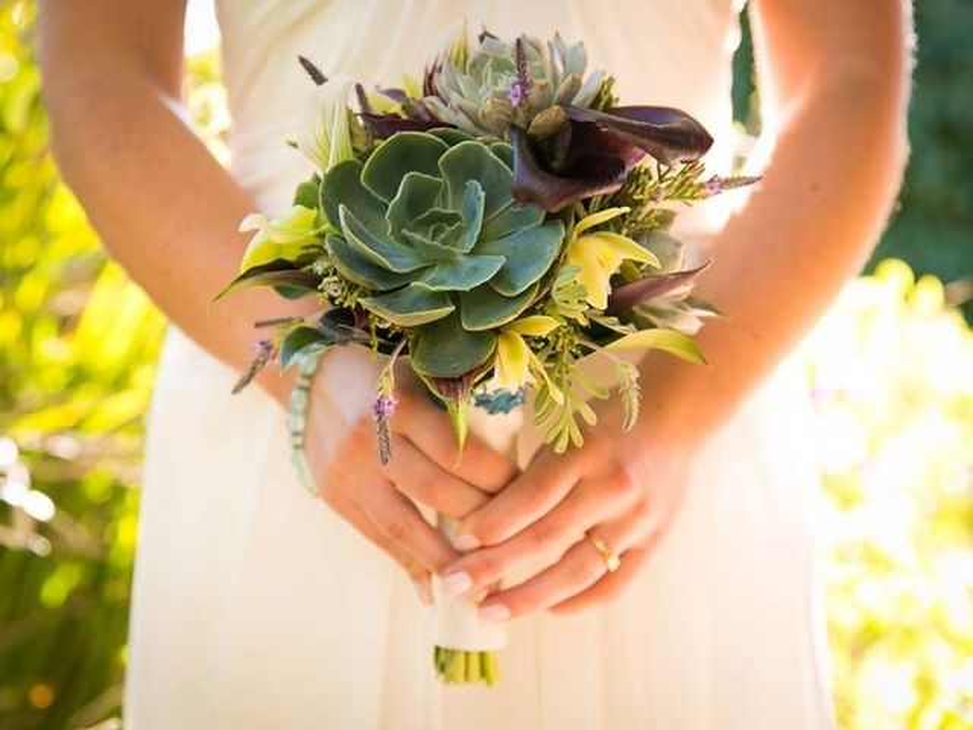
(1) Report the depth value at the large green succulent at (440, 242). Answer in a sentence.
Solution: Seen from the camera, the large green succulent at (440, 242) lies at a depth of 89.4 cm.
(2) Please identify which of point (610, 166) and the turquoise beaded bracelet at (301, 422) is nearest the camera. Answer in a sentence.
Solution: Out of point (610, 166) and the turquoise beaded bracelet at (301, 422), closest to the camera is point (610, 166).
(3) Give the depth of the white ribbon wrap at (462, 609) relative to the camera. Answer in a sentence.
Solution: The camera is separated from the white ribbon wrap at (462, 609) by 103.9 cm.
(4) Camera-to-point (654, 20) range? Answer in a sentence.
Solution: Point (654, 20) has a depth from the camera of 111.1 cm.
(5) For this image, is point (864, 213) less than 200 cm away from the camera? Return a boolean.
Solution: true
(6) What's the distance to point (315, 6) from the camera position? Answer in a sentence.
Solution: From the lens, point (315, 6) is about 110.8 cm away.
